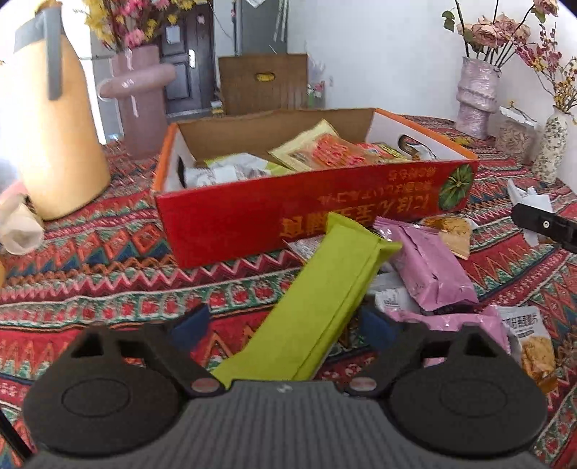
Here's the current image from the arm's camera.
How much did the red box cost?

Can't tell from the photo.

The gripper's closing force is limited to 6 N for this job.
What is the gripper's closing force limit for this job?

6 N

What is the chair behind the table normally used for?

It is used for sitting on.

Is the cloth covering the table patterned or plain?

Patterned

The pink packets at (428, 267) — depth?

around 165 millimetres

